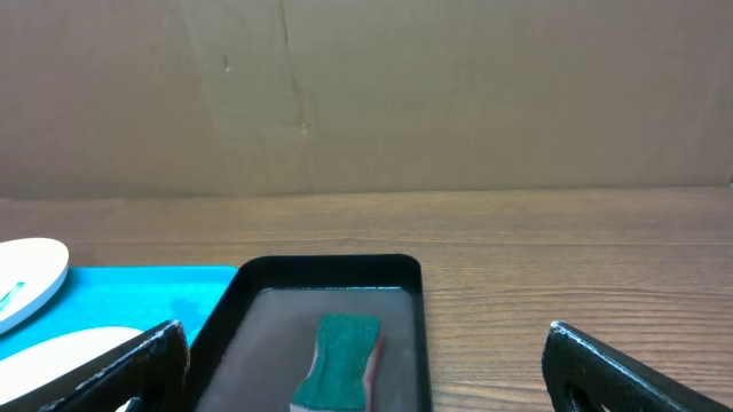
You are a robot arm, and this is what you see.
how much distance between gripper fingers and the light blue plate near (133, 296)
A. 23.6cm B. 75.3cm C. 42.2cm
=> C. 42.2cm
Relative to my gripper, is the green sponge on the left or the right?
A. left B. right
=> A. left
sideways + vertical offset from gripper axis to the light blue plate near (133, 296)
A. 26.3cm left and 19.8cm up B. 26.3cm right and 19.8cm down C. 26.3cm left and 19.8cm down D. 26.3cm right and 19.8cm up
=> C. 26.3cm left and 19.8cm down
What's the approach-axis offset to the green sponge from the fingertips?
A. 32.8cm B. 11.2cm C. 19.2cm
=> B. 11.2cm
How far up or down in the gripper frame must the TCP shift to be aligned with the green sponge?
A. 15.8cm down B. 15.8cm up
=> A. 15.8cm down
